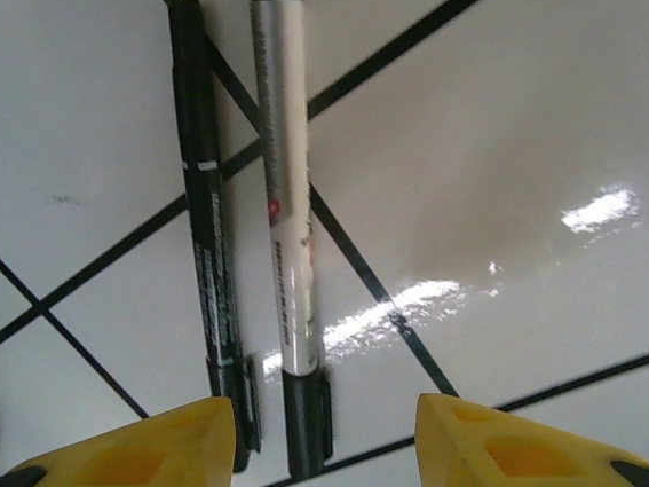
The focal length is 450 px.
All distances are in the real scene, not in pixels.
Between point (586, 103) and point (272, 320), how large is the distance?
9.4 centimetres

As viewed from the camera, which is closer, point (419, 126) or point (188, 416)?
point (188, 416)

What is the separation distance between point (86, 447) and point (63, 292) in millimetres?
88

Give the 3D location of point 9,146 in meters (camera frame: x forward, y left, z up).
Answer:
(0.123, 0.087, 0.027)

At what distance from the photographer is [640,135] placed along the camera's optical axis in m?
0.10

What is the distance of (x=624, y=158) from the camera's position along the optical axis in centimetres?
9.9

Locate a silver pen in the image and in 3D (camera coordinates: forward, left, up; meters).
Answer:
(285, 237), at (0.110, 0.009, 0.001)

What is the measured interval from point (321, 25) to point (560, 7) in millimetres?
48

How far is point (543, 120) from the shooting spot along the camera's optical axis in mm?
99

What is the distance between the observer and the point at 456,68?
0.320 feet

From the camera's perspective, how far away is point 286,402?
13.2 cm

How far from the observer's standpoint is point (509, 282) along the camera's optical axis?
0.378 ft

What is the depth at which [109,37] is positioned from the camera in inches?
4.20

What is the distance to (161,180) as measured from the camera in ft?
0.39

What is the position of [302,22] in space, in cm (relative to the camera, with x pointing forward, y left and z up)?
(9.7, 0.5, 4.7)

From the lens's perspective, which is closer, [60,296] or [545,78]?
[545,78]

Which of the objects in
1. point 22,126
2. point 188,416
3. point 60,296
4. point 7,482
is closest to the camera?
point 7,482

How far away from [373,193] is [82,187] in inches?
3.17

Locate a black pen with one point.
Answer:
(208, 272)
